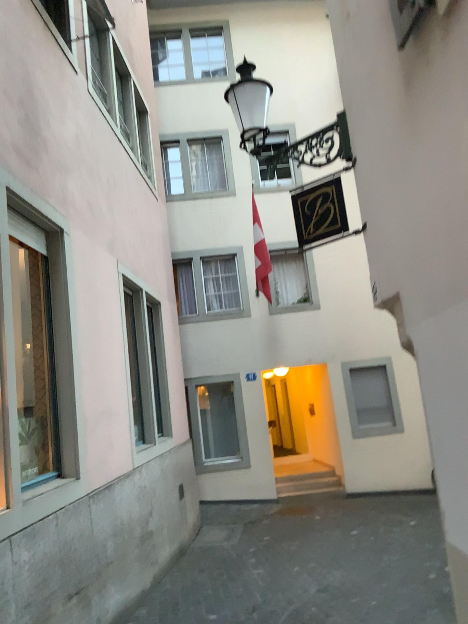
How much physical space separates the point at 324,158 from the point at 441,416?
2.55m

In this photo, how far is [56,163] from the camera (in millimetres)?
4387

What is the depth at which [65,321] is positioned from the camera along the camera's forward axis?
4289 millimetres

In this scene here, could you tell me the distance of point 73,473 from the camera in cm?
414

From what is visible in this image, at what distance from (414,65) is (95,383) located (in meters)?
3.54

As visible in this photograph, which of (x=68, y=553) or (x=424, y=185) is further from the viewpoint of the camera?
(x=68, y=553)

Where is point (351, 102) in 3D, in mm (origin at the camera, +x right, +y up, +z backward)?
(929, 1596, -4078)

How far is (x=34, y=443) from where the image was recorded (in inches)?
144

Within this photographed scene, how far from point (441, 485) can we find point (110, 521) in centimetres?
287

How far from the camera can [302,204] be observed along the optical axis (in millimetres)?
4664

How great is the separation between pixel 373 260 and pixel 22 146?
8.63 feet

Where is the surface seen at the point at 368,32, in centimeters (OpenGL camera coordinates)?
(93, 189, -358)

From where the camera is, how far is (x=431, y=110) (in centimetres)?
260

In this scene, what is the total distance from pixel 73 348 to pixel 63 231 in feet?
3.23

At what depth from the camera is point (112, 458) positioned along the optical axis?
16.0 ft

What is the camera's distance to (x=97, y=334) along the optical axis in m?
4.86

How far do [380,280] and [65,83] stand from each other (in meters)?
3.51

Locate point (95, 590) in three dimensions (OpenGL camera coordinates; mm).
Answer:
(-1080, -2229, -4059)

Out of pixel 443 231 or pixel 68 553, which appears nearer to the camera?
pixel 443 231

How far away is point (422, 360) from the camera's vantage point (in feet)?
10.1
